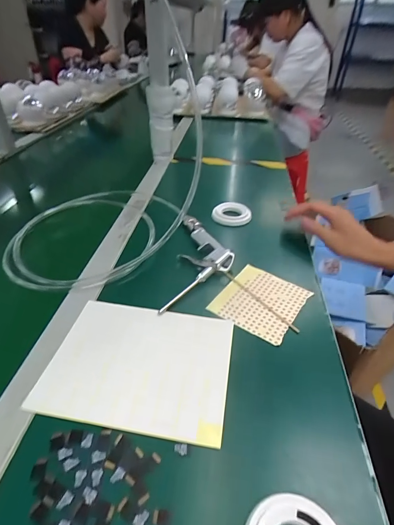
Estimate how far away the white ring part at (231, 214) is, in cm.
58.7
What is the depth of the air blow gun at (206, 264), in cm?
46.2
